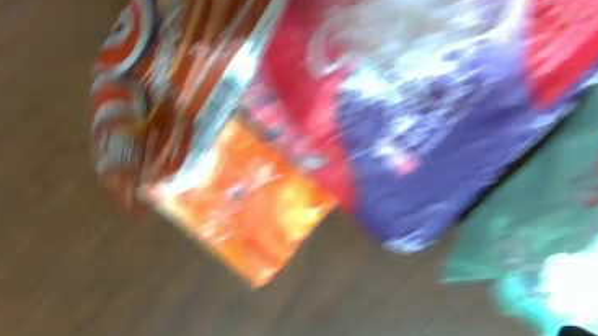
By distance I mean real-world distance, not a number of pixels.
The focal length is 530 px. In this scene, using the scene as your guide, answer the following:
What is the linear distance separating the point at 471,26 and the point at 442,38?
10mm

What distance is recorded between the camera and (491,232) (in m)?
0.225

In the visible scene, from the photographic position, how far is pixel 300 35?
18.5cm

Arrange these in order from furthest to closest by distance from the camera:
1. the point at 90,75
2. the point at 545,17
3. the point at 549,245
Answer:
the point at 90,75, the point at 549,245, the point at 545,17

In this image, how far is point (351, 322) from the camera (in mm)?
253

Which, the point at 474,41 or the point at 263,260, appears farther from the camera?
the point at 263,260

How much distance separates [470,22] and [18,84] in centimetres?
20.0

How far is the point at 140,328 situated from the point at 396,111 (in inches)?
6.43

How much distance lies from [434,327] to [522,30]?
0.465 ft

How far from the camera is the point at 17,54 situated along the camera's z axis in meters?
0.244

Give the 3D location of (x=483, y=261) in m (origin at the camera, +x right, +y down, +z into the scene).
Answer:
(0.077, 0.040, 0.224)

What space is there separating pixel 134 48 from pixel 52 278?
0.404 feet

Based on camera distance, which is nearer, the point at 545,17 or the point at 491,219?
the point at 545,17

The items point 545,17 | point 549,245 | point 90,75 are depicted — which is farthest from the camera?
point 90,75

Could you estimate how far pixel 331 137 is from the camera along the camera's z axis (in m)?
0.192

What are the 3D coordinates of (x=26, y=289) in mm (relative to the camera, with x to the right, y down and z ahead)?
(-135, 60, 253)

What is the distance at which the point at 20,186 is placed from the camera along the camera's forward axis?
0.249 m

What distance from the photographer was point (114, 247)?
25.1cm

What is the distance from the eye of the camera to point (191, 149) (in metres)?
0.205

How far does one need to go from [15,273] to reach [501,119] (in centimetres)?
23.0

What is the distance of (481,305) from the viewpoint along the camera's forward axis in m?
0.252

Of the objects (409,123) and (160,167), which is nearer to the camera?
(409,123)

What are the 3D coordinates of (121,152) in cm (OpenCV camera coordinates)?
(-7.4, -0.6, 21.7)
